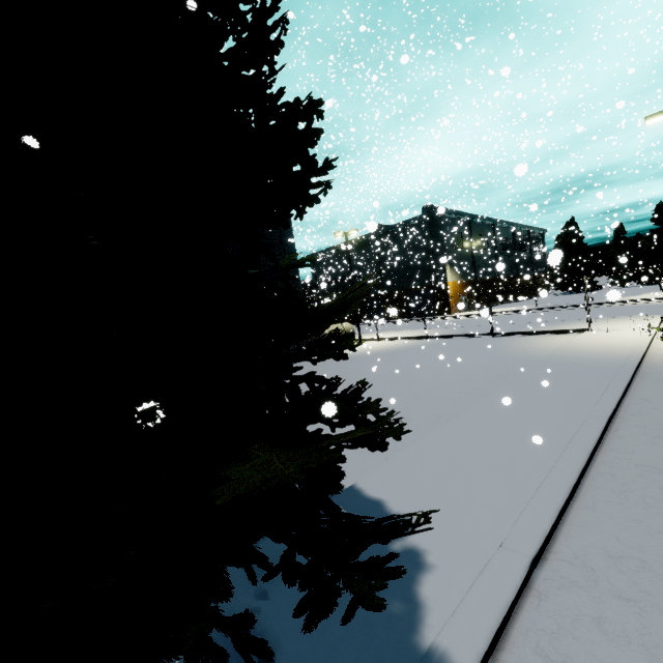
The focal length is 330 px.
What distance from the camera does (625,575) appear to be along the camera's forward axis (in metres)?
3.51

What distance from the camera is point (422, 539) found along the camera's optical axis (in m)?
4.24

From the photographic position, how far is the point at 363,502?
206 inches

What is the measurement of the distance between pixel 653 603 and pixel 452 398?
7.23 metres

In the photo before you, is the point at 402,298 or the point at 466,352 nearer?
the point at 466,352

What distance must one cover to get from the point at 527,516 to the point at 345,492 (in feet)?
8.74

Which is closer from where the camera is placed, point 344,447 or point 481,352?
point 344,447

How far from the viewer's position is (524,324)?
25125 millimetres

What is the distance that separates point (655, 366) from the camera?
1072 centimetres

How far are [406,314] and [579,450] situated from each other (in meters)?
51.2

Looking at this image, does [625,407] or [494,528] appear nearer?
[494,528]

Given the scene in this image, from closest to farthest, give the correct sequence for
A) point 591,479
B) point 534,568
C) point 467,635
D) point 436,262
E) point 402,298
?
point 467,635
point 534,568
point 591,479
point 436,262
point 402,298

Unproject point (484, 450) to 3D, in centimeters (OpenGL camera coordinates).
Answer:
(295, -229, -640)

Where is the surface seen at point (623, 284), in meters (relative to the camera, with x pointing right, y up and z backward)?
(51.57, 8.34, -58.62)

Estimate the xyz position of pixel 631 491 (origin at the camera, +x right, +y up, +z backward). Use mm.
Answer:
(4375, -2335, -4836)

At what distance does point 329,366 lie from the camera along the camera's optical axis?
19734 mm

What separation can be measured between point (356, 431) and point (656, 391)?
1051 centimetres

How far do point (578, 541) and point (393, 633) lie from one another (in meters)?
2.64

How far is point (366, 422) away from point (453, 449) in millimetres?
3344

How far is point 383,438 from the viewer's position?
3771 mm

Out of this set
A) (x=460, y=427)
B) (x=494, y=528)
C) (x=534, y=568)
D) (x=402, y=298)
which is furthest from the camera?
(x=402, y=298)

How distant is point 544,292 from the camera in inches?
210

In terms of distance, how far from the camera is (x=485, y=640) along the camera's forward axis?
2.90 m
